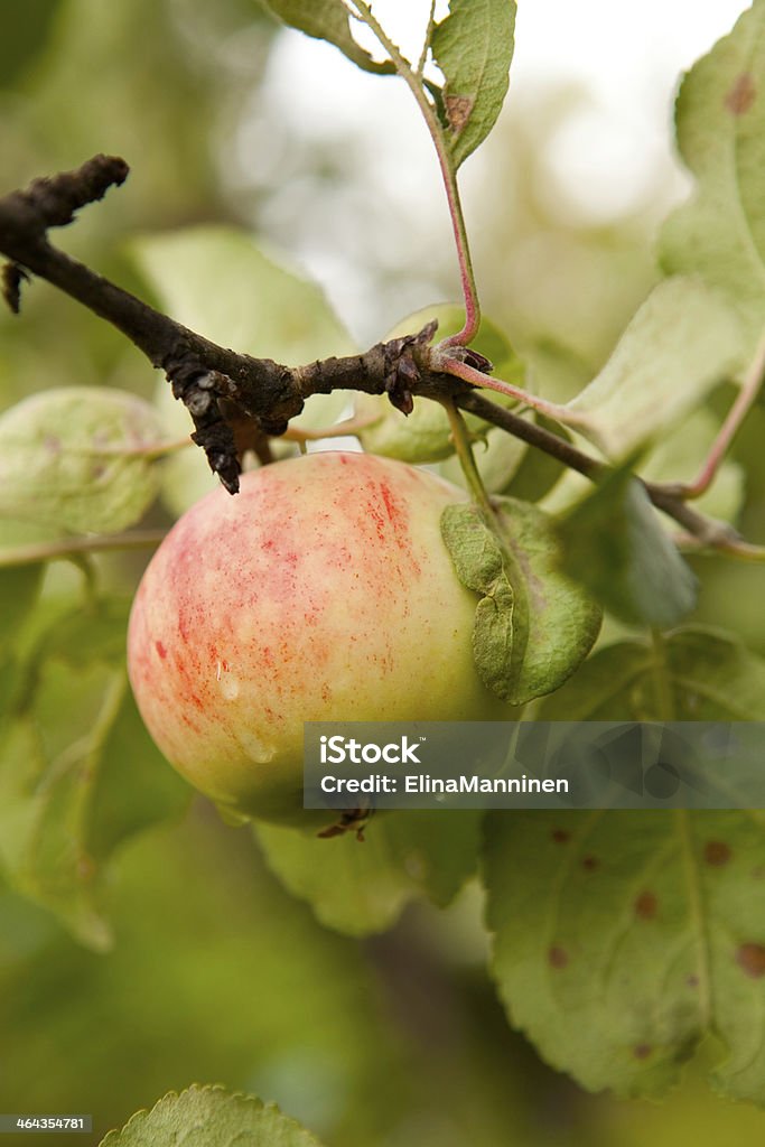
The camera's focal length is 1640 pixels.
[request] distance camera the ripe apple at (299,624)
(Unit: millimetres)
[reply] Roughly 278 millimetres from the viewpoint.
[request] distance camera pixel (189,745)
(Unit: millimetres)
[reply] Roughly 295 millimetres from the viewpoint.
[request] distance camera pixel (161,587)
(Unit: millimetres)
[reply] Roughly 297 millimetres from the viewpoint.
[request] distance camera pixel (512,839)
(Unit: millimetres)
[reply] Roughly 341 millimetres from the viewpoint.
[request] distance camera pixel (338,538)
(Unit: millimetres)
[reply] Roughly 284 millimetres from the viewpoint.
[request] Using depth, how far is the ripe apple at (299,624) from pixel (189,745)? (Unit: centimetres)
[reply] Around 3.4 centimetres.
